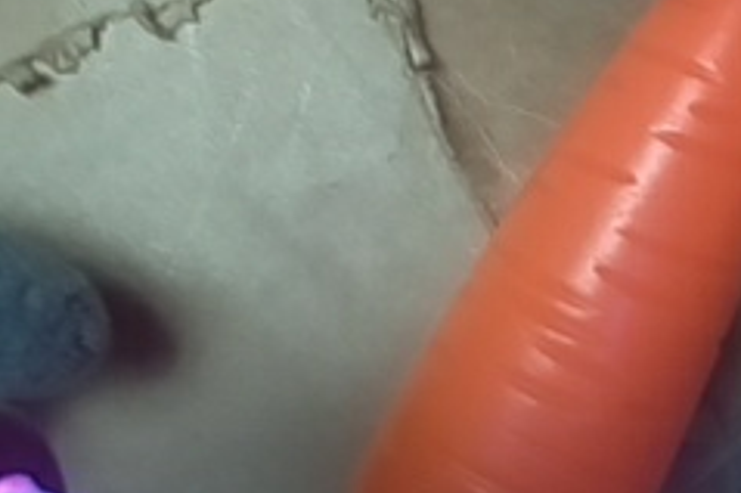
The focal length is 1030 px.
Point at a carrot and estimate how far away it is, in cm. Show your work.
Location: (519, 463)
Endpoints: (472, 278), (699, 392)
Span in the image = √((699 − 472)² + (392 − 278)²) = 254 px
True span ≈ 2.5 cm
Distance from the camera = focal length × true span ÷ span in the image = 1030 × 2.5 ÷ 254 = 10.1 cm
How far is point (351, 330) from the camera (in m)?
0.126
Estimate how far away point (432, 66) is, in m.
0.130
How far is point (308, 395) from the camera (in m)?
0.125
